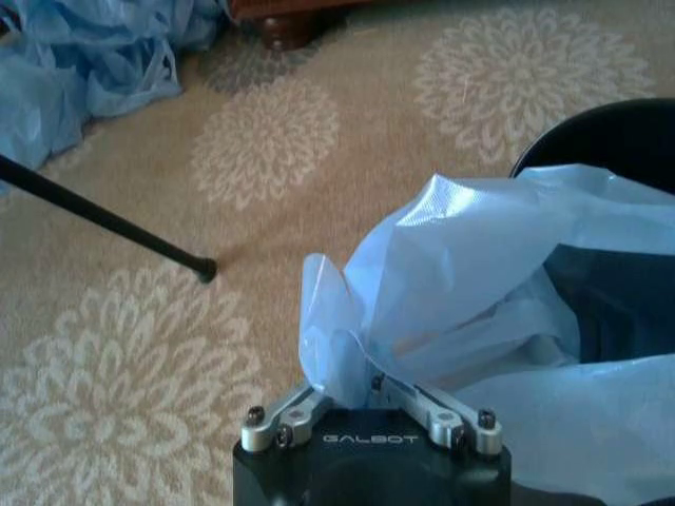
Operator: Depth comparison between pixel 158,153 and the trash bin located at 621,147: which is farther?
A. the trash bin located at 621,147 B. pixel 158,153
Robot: B. pixel 158,153
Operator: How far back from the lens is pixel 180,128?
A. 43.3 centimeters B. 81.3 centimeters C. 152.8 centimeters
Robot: B. 81.3 centimeters
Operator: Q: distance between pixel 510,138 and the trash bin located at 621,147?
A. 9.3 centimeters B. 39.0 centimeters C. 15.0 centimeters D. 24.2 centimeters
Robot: B. 39.0 centimeters
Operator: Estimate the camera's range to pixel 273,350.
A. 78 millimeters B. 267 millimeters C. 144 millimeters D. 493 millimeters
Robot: D. 493 millimeters
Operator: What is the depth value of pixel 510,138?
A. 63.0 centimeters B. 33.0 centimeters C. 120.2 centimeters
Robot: A. 63.0 centimeters
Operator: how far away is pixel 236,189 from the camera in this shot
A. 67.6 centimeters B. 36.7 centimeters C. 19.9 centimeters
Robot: A. 67.6 centimeters
